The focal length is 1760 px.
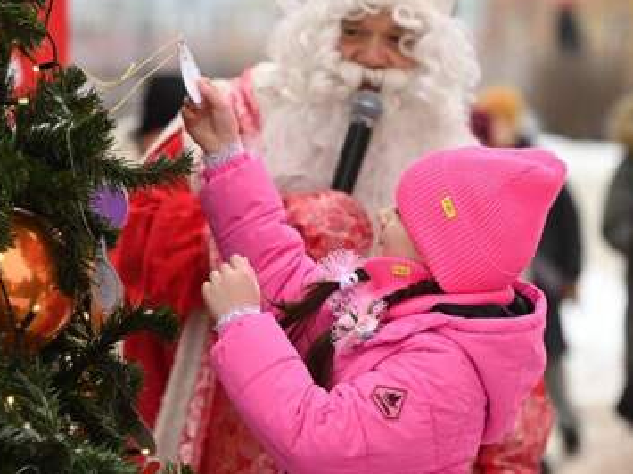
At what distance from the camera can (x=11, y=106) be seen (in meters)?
2.69

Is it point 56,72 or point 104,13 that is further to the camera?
point 104,13

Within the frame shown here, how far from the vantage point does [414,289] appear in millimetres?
2867

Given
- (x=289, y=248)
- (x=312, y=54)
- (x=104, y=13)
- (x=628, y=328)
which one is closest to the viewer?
(x=289, y=248)

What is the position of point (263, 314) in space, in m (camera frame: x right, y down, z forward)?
(-0.09, 0.13, 2.84)

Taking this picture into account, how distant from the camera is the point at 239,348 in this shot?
280cm

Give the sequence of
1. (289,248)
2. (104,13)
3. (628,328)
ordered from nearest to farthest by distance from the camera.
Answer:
1. (289,248)
2. (628,328)
3. (104,13)

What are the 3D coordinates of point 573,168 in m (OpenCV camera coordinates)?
(2.21, -0.59, 15.18)

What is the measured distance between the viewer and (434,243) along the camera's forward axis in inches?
112

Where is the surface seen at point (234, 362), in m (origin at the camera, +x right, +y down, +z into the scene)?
(-0.13, 0.20, 2.80)

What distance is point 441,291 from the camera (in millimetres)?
2867

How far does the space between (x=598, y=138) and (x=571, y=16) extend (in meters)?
1.12

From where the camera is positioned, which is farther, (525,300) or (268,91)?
(268,91)

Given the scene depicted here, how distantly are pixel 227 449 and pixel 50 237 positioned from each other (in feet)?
3.42

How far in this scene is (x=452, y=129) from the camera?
389cm

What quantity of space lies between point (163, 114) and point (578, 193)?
934 cm

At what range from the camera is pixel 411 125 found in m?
3.85

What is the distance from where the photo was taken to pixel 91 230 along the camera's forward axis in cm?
283

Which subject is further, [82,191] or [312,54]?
[312,54]

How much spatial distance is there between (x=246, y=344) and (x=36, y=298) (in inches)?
14.2

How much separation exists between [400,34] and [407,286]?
3.63 feet

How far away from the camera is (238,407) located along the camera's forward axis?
111 inches

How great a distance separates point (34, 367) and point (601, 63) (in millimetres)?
14027
